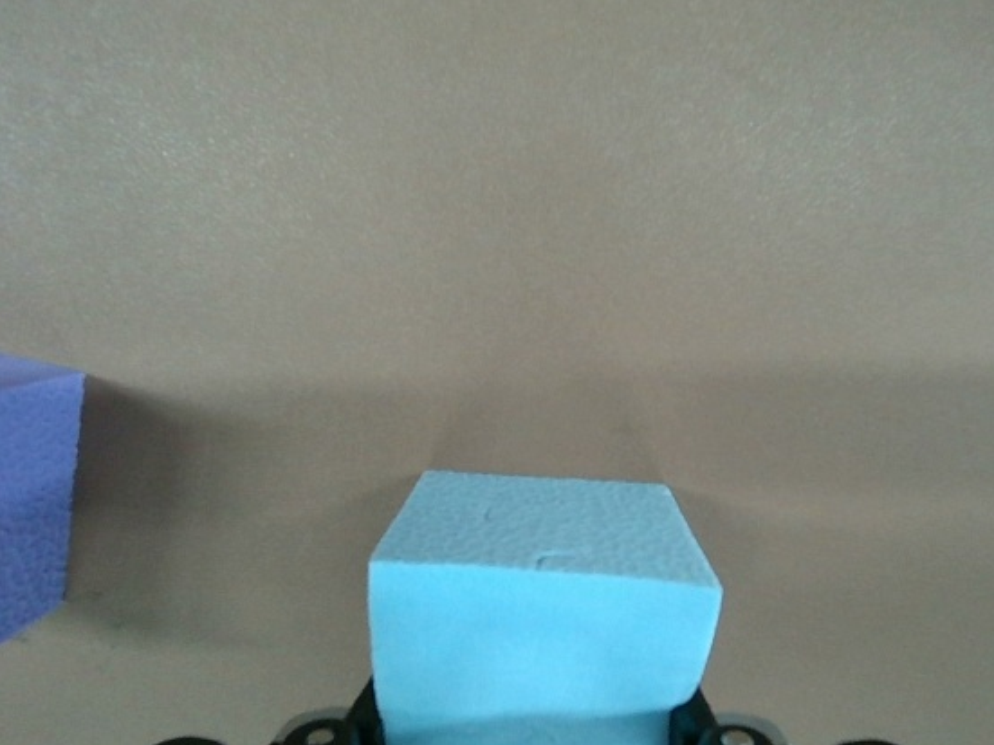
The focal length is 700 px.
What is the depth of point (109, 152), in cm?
15.0
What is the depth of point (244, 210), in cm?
15.4
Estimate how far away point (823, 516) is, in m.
0.175
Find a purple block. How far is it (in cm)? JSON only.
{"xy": [40, 394], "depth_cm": 14.8}
